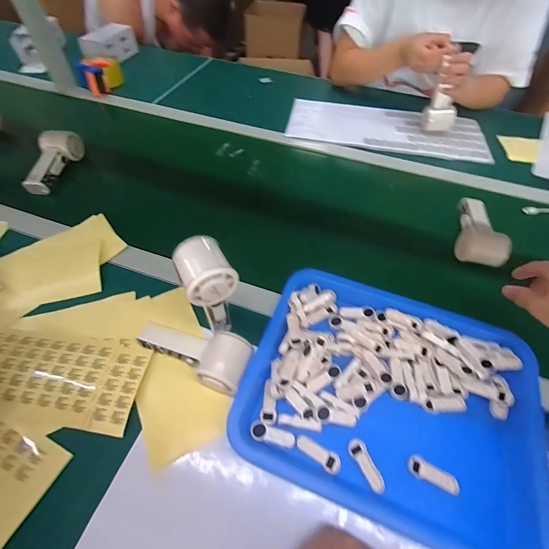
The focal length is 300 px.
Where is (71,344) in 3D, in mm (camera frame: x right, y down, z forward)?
(-274, 94, 411)

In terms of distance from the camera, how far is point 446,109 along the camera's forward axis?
715 millimetres

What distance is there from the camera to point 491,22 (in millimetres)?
745

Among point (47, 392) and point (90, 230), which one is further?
point (90, 230)

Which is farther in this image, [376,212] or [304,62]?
[304,62]

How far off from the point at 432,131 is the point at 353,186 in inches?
10.43

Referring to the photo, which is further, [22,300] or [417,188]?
[417,188]

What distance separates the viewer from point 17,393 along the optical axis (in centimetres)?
36.8

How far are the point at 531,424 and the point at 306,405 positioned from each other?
0.256 meters

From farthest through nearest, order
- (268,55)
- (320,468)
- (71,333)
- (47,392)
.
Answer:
1. (268,55)
2. (71,333)
3. (47,392)
4. (320,468)

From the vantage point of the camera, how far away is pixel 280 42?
7.082 ft

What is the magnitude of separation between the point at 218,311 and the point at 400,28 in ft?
2.980

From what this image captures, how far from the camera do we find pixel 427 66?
0.682 meters

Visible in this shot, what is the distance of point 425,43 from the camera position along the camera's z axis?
0.664 meters

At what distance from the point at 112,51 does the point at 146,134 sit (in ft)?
1.759

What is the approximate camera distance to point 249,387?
1.186 feet

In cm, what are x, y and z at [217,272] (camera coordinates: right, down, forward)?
(-5.9, -0.2, 31.2)

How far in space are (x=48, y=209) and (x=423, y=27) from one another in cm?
108.9

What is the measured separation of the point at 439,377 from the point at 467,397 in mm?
39

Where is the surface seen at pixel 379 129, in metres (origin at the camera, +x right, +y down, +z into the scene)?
(0.262, -0.364, 0.762)

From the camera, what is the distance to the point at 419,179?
0.666 metres

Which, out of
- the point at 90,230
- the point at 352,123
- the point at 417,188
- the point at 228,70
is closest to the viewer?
the point at 90,230

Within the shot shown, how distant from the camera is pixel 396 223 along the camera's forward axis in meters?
0.698
